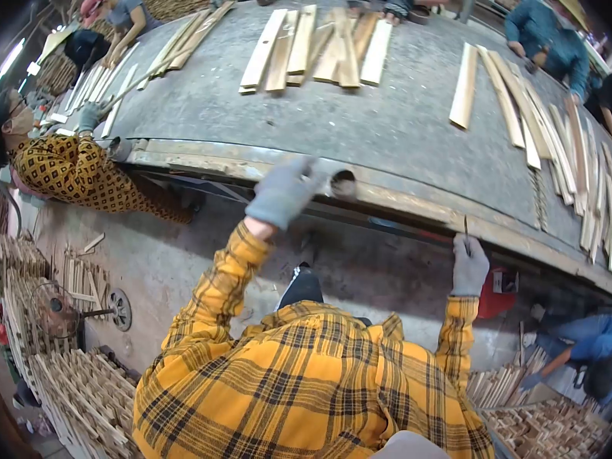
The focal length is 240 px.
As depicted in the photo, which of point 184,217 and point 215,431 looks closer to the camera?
point 215,431

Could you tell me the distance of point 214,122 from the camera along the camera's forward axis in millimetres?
591

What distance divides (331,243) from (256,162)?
873mm

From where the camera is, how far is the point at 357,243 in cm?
132.6

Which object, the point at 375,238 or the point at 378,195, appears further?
the point at 375,238

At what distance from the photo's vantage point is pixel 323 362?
19.5 cm

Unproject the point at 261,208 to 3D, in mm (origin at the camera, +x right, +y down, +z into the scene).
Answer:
(-59, -27, 307)

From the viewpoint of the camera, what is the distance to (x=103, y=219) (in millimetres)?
1662

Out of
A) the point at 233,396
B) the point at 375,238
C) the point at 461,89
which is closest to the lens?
the point at 233,396

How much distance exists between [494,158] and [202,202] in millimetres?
1539

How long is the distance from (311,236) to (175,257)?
0.970 metres

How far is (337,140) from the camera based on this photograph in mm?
531

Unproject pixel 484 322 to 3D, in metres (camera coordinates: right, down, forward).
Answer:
(1.092, 0.557, 1.047)

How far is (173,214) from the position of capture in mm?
1206

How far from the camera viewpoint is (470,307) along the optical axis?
1.061 feet

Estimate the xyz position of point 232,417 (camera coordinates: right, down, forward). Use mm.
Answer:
(-55, 139, 127)

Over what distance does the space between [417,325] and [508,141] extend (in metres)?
1.036

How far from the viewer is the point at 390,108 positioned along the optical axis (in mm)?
530

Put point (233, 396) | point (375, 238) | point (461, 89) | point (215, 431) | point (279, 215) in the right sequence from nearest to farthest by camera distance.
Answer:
point (215, 431) < point (233, 396) < point (279, 215) < point (461, 89) < point (375, 238)

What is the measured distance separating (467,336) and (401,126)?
0.496 meters

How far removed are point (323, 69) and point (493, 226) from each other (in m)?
0.611

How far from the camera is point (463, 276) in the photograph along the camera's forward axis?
342 mm

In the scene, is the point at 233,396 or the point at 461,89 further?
the point at 461,89
